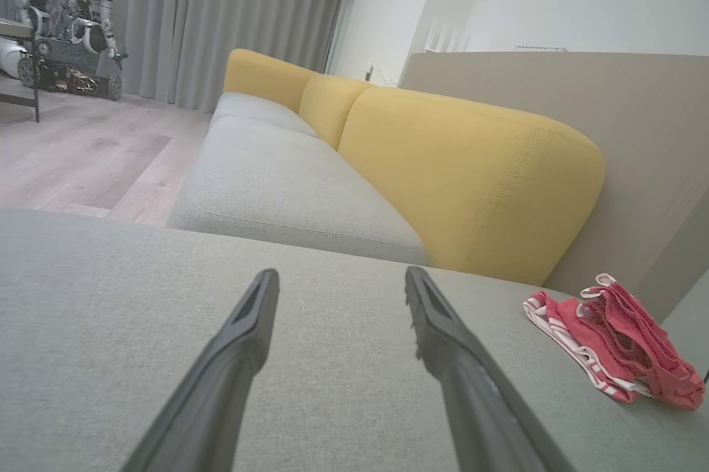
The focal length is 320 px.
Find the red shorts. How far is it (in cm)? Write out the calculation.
Pixel: (621, 341)
Endpoints: (589, 376), (650, 316)
Size in pixels = sqrt((650 - 589)^2 + (376 - 316)^2) = 86 px
Physical size ≈ 9.7 cm
Distance from the camera = focal length * physical size / size in pixels = 320 * 9.7 / 86 = 36.1 cm
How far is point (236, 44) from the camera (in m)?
3.119
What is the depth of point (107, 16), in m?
2.447
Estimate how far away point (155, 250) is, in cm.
36.0
